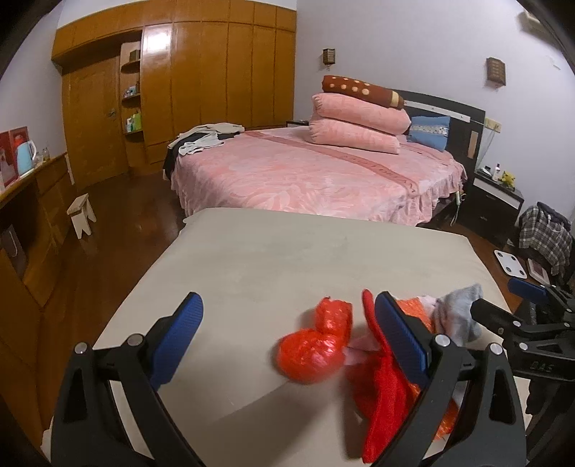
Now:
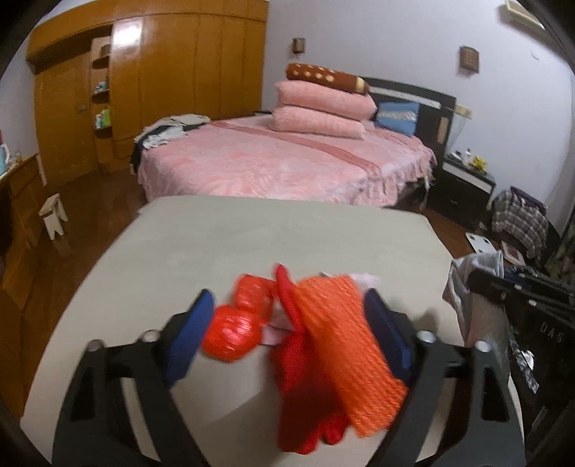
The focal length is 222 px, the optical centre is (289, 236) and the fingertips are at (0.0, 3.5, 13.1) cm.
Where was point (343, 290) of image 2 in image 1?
[416, 312]
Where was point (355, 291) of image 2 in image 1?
[423, 312]
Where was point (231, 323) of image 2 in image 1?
[318, 347]
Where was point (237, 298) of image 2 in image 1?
[322, 322]
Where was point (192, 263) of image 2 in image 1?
[255, 281]
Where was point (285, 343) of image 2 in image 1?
[373, 363]
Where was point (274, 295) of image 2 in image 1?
[353, 317]
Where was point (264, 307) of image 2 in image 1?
[345, 330]
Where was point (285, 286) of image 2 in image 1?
[373, 310]
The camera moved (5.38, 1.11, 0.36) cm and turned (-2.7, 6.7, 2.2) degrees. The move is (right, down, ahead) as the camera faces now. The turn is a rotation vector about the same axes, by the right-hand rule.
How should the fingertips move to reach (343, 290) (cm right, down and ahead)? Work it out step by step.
In image 1: (416, 312)
Lens distortion: too large to triangulate
Depth ≈ 16.3 cm
Right of the camera ≈ 4.2 cm
Down from the camera ≈ 4.2 cm
Offset = (right, down, depth) - fingertips = (4.2, 4.2, 16.3) - (0.0, 3.5, 13.1) = (4.2, 0.7, 3.2) cm
If I closed now, would that point be between the fingertips? no
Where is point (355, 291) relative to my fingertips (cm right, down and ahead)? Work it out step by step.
In image 1: (423, 312)
Lens distortion: too large to triangulate
Depth ≈ 16.9 cm
Right of the camera ≈ 5.3 cm
Down from the camera ≈ 4.5 cm
Offset = (right, down, depth) - fingertips = (5.3, 4.5, 16.9) - (0.0, 3.5, 13.1) = (5.3, 1.0, 3.8) cm
If I closed now, would that point be between the fingertips? no
